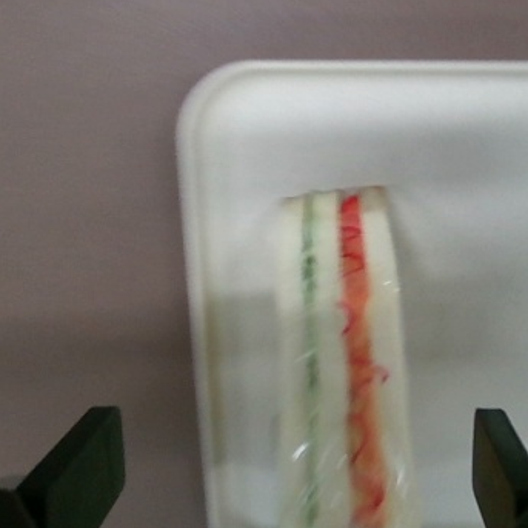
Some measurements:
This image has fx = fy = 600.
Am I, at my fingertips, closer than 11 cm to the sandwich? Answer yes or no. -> yes
